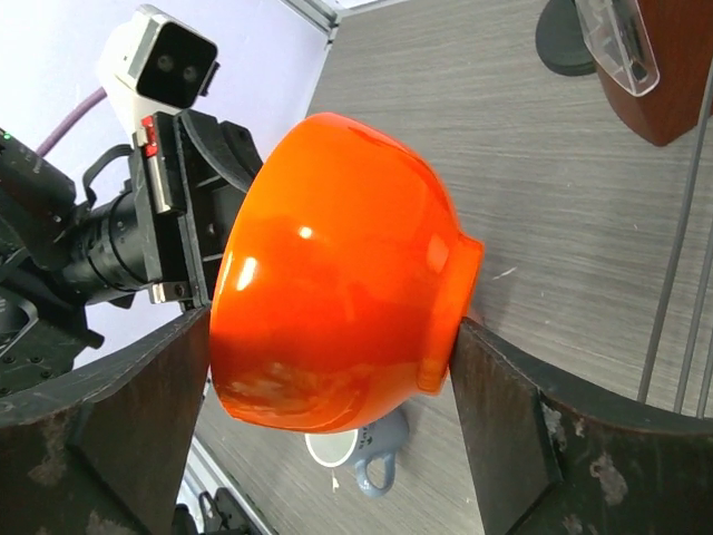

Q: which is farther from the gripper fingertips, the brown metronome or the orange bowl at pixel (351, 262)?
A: brown metronome
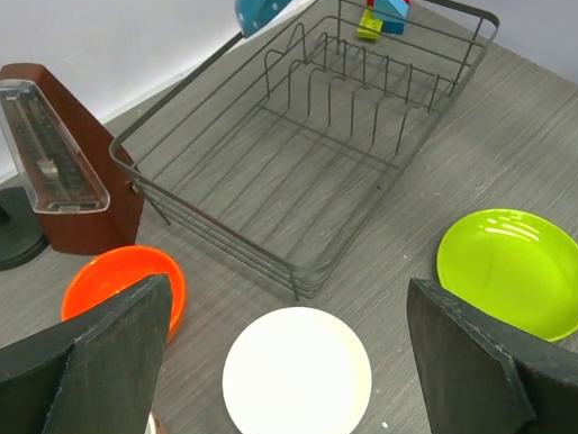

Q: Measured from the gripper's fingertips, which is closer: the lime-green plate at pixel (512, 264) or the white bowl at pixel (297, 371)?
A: white bowl
